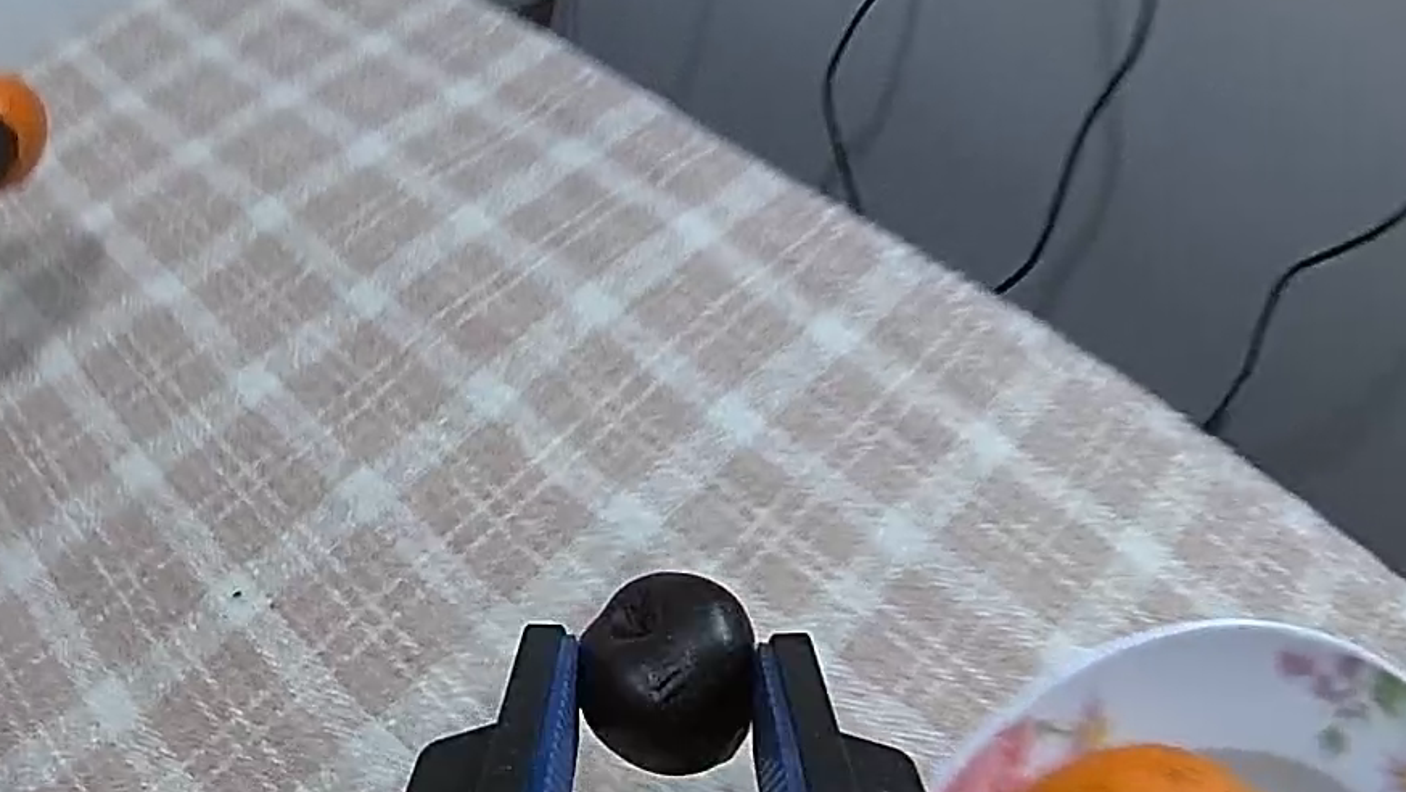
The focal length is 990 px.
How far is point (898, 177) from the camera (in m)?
0.50
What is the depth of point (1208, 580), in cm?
22.1
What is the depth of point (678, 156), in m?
0.29
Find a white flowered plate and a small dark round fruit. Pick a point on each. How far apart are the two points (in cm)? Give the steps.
White flowered plate: pixel (1258, 697), depth ≈ 17.5 cm
Small dark round fruit: pixel (668, 654), depth ≈ 11.9 cm
Difference in the image plane ≈ 13.0 cm
Depth difference = 17.5 - 11.9 = 5.6 cm
Straight-line distance = √(difference in the image plane² + depth difference²) = √(13.0² + 5.6²) = 14.2 cm
